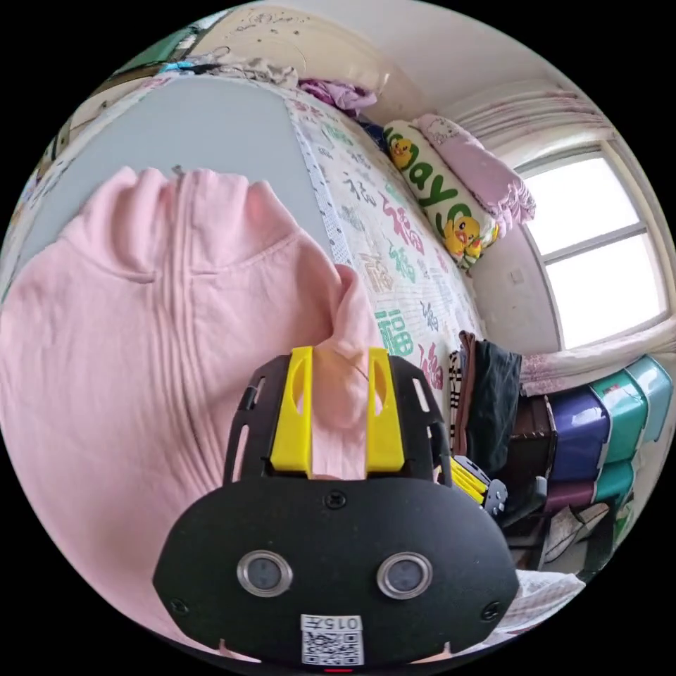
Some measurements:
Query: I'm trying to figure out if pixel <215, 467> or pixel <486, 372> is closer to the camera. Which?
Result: Pixel <215, 467> sits closer.
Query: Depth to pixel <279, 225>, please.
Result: Its depth is about 7.3 inches.
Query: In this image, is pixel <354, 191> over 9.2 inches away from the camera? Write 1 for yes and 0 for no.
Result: 1
